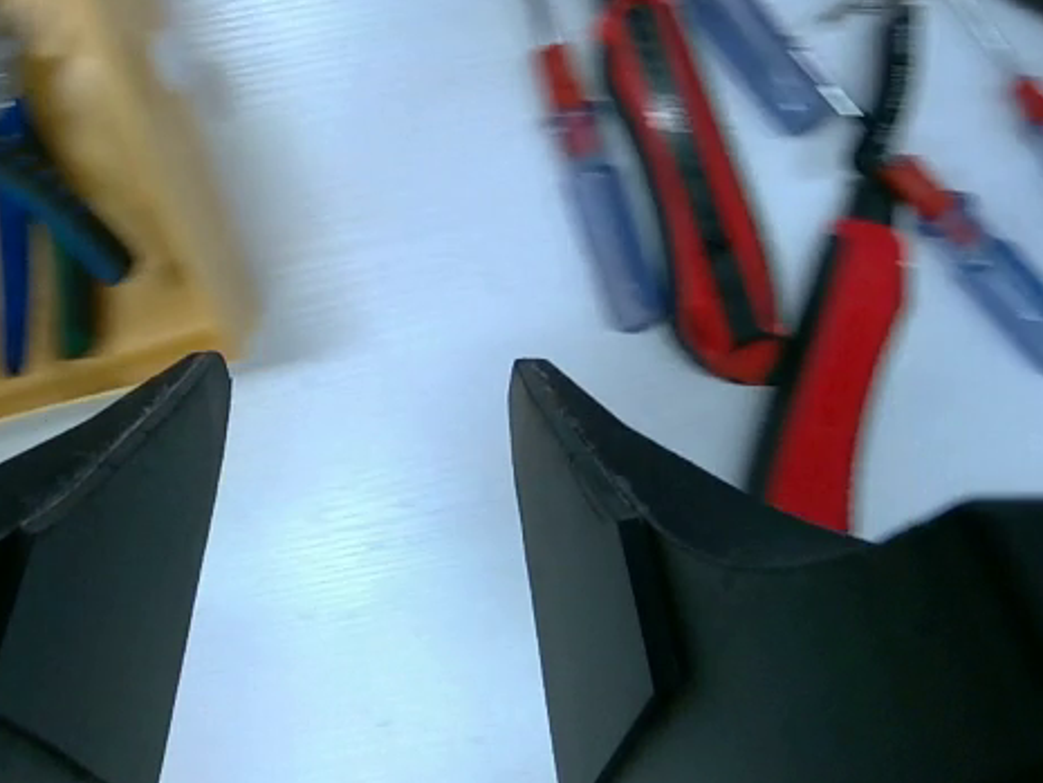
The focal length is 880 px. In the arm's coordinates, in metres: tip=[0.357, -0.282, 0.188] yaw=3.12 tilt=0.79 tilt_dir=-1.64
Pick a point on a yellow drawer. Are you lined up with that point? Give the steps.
Yellow drawer: at (149, 151)
Where the gripper would land if lowered straight down: (362, 276)
Error right in the picture ≈ -0.059 m
Error up in the picture ≈ 0.042 m
Picture right, in the arm's axes = (cos(yaw), sin(yaw)) = (cos(3.12), sin(3.12)) = (-1.000, 0.022)
Picture up, in the arm's axes = (-sin(yaw), cos(yaw)) = (-0.022, -1.000)
Move = error right · picture right + error up · picture up = -0.059 · (-1.000, 0.022) + 0.042 · (-0.022, -1.000) = (0.058, -0.043) m
New position = tip + move = (0.357, -0.282) + (0.058, -0.043) = (0.415, -0.325) m
Distance to move = √(0.058² + (-0.043)²) = 0.072 m
Lined up (within 0.02 m)? 0.072 ≥ 0.02, so no
